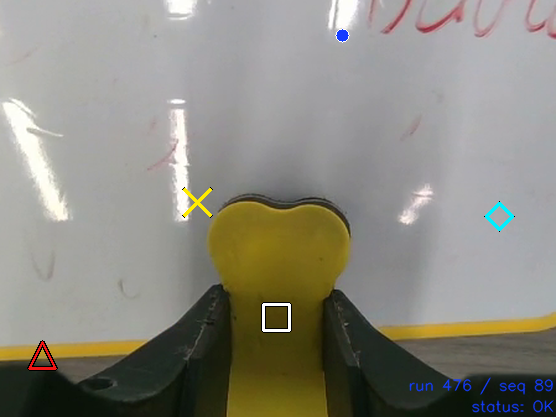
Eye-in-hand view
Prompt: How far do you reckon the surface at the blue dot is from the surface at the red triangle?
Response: 16.1 centimeters

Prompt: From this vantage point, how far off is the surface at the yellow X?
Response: 16.6 centimeters

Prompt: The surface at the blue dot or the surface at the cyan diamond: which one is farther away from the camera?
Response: the surface at the cyan diamond

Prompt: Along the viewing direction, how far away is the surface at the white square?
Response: 12.9 centimeters

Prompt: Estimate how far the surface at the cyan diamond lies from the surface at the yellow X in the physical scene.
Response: 10.6 centimeters

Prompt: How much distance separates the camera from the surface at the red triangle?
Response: 18.7 centimeters

